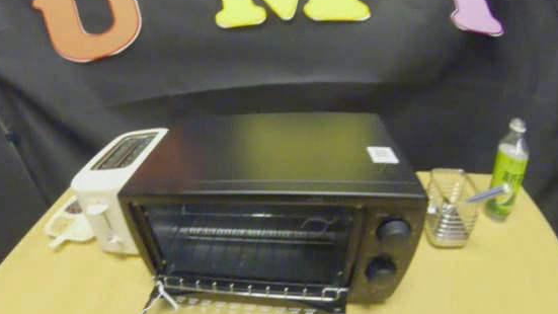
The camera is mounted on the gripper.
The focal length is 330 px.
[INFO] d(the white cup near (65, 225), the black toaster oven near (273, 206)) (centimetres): 46.1
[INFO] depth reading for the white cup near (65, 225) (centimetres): 52.5
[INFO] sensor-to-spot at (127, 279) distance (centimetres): 42.5
